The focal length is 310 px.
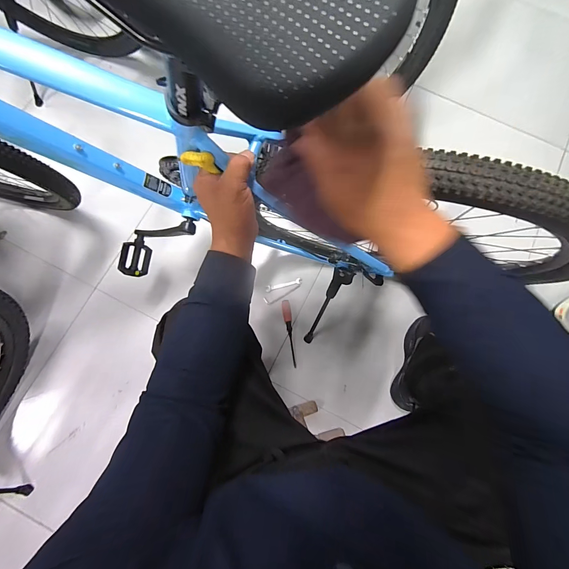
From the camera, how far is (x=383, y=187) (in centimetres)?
24.6

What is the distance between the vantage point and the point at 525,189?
32.0 centimetres

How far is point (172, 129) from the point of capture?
334 millimetres

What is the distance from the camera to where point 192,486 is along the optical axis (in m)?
0.291

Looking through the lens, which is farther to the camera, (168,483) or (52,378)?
(52,378)

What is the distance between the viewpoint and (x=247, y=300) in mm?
420

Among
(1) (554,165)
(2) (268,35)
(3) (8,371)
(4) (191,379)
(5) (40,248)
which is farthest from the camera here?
(1) (554,165)

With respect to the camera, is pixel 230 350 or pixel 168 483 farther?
pixel 230 350

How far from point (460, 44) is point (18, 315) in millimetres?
1642

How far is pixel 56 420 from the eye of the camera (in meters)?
0.867

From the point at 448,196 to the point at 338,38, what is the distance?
0.775ft

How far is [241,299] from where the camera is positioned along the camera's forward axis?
1.360 feet

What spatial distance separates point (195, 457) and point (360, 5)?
0.376m

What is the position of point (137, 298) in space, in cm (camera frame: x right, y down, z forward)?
(-46.0, 4.3, 95.8)

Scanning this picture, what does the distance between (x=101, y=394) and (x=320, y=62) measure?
101.1 cm

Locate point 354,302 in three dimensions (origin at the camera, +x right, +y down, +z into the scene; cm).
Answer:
(21.9, 5.5, 95.2)

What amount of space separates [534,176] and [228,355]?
401 mm

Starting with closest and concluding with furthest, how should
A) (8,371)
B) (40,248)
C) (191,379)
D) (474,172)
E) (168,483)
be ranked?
1. (168,483)
2. (474,172)
3. (191,379)
4. (8,371)
5. (40,248)

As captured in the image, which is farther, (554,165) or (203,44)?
(554,165)

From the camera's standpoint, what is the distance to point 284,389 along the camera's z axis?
0.896 meters

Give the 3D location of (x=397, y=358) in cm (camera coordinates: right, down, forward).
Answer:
(34.7, 22.6, 93.8)

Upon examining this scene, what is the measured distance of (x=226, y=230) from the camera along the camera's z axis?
0.373m

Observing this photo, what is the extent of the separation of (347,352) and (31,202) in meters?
1.106
